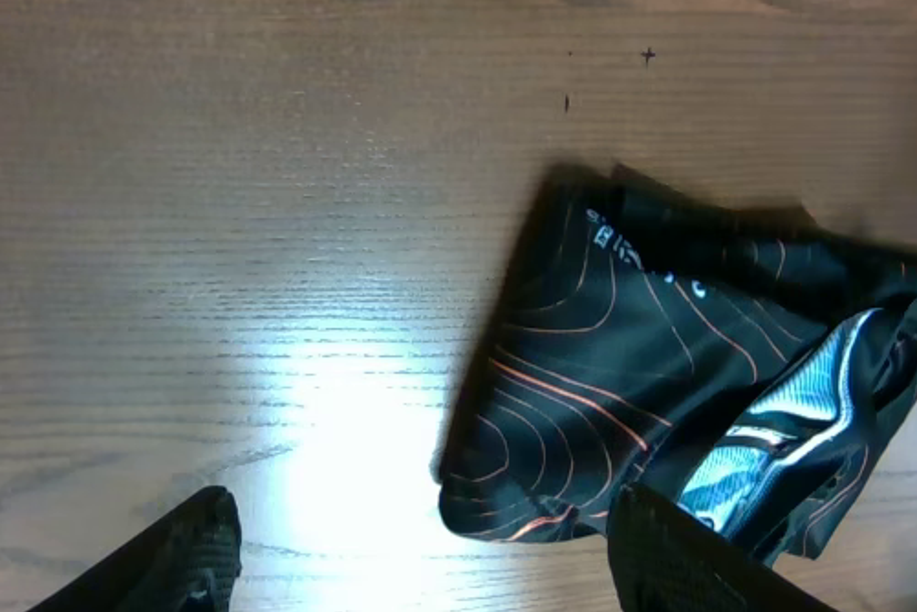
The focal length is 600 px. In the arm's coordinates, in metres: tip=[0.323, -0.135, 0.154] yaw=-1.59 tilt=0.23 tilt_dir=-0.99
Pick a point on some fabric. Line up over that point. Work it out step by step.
Fabric: at (670, 303)
Spot straight below the gripper: (349, 259)
Offset right in the picture ~ 0.128 m
Offset up in the picture ~ -0.015 m
Picture right, in the arm's axes = (cos(yaw), sin(yaw)) = (cos(-1.59), sin(-1.59)) = (-0.019, -1.000)
Picture up, in the arm's axes = (-sin(yaw), cos(yaw)) = (1.000, -0.019)
Move = offset right * picture right + offset up * picture up = 0.128 * (-0.019, -1.000) + (-0.015) * (1.000, -0.019) = (-0.017, -0.128) m
New position = tip + move = (0.323, -0.135) + (-0.017, -0.128) = (0.306, -0.263) m
Length of the move = sqrt((-0.017)**2 + (-0.128)**2) = 0.129 m
Lined up already (within 0.02 m)? 0.129 >= 0.02, so no
